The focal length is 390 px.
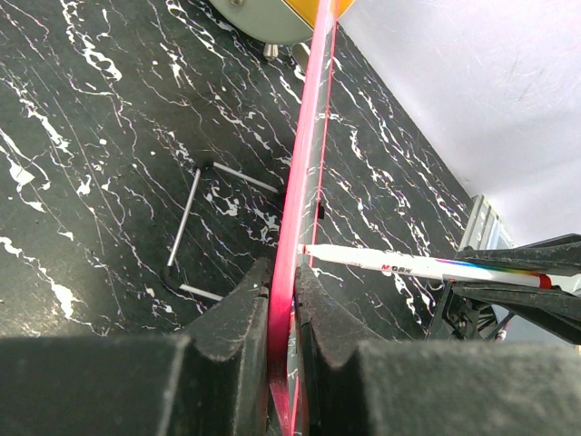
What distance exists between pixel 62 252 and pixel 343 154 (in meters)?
0.424

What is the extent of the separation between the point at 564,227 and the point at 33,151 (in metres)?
0.939

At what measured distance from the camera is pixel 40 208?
31.6 cm

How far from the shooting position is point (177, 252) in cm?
37.7

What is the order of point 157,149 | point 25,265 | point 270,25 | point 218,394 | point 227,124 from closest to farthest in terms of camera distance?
point 218,394
point 25,265
point 157,149
point 227,124
point 270,25

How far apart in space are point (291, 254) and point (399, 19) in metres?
0.788

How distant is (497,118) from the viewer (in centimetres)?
76.8

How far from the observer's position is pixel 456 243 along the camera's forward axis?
2.396 ft

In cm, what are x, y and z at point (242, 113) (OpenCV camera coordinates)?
(-6.2, -13.5, 51.1)

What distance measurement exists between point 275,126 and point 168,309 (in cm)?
29.7

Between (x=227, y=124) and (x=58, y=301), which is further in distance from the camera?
(x=227, y=124)

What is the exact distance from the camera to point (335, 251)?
0.192 m

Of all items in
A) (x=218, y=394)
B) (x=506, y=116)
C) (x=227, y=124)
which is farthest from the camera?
(x=506, y=116)

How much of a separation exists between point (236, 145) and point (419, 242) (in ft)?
1.160

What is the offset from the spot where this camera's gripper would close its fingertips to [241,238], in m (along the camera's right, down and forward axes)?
(-0.050, 0.003, 0.281)

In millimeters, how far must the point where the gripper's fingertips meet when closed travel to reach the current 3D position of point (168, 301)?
236

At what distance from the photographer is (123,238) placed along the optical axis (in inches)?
13.74

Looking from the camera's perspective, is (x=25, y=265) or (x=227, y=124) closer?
(x=25, y=265)

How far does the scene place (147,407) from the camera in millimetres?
31

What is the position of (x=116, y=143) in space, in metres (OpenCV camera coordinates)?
(-0.170, -0.073, 0.382)

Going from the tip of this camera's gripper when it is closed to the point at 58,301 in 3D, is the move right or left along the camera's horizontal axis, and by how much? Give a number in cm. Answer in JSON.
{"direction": "left", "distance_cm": 17.5}

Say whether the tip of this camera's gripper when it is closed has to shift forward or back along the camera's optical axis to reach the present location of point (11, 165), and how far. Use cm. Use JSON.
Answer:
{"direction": "forward", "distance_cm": 16.6}

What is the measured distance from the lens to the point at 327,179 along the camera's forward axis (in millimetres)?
564

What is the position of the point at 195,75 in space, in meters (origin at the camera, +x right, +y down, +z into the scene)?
(-0.117, -0.176, 0.485)

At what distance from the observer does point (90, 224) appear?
336 millimetres

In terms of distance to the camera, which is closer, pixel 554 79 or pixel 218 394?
pixel 218 394

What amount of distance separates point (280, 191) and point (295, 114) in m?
0.146
